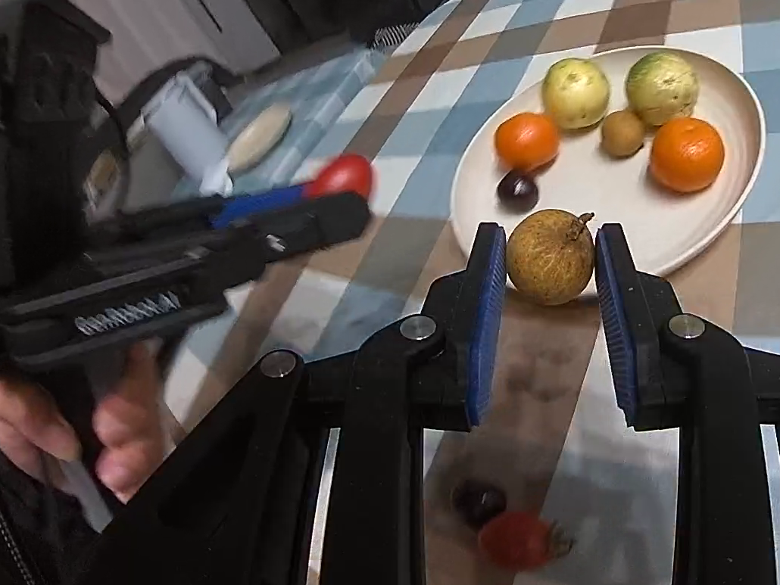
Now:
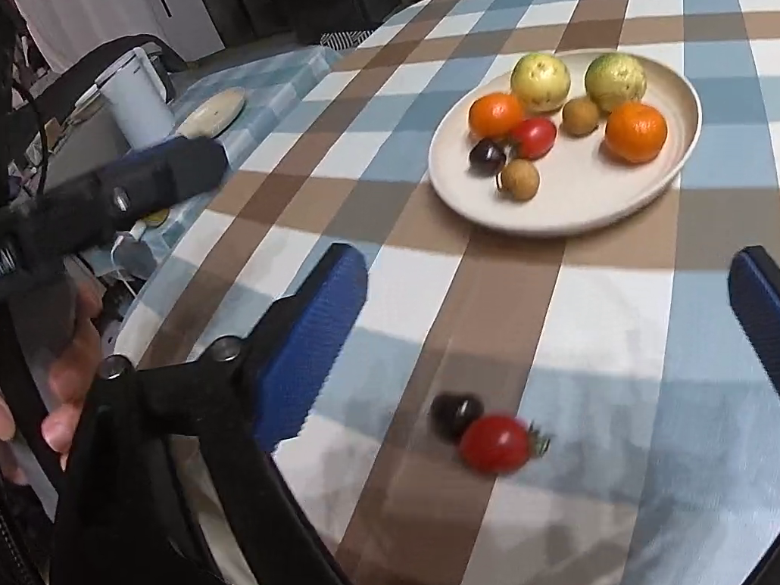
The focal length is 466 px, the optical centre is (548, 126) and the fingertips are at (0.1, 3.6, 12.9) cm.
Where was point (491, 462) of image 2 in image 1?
[507, 564]
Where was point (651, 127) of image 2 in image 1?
[703, 150]
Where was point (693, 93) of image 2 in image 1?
[752, 96]
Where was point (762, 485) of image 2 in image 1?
out of view
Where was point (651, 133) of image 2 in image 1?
[703, 158]
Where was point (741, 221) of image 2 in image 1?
out of view
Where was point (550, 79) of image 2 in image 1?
[585, 90]
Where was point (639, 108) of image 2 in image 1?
[689, 125]
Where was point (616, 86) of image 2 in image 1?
[661, 97]
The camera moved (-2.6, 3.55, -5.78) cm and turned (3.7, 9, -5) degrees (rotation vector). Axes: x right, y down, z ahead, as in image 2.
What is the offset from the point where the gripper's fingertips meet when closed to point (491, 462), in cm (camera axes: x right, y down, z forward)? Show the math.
In image 1: (507, 564)
Lens distortion: too large to triangulate
Depth by eye: about 16.8 cm
Right of the camera: about -2.5 cm
Down from the camera: about 15.1 cm
Offset = (right, down, depth) - fingertips = (-2.5, 15.1, 16.8) - (0.1, 3.6, 12.9) = (-2.6, 11.5, 3.9) cm
Between the fingers? no
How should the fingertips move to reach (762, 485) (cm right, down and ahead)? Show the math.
In image 1: out of view, so can't triangulate
Depth by eye: about 14.6 cm
Right of the camera: about 9.6 cm
Down from the camera: about 16.2 cm
Offset = (right, down, depth) - fingertips = (9.6, 16.2, 14.6) - (0.1, 3.6, 12.9) = (9.5, 12.6, 1.7) cm
Between the fingers? no
